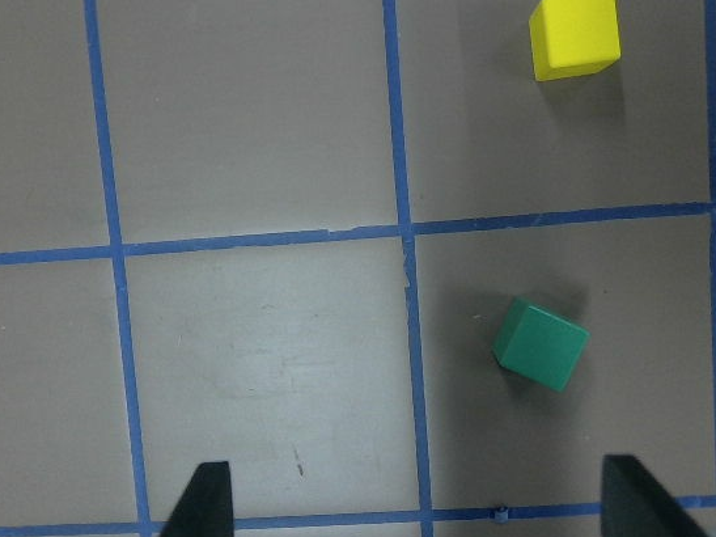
The camera sees point (145,155) at a depth of 19 inches.
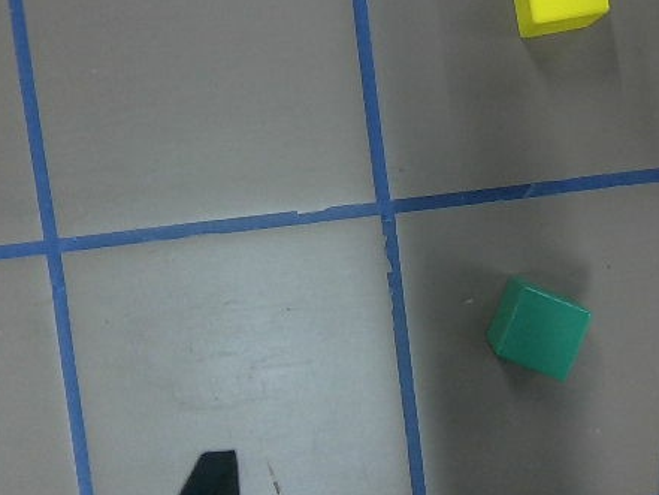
The camera sees point (287,452) at a depth of 20 inches.
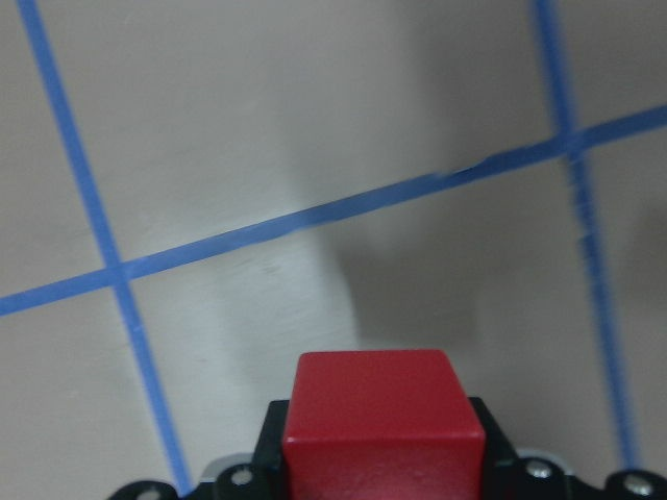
The camera sees point (459,107) at a depth of 10 inches.
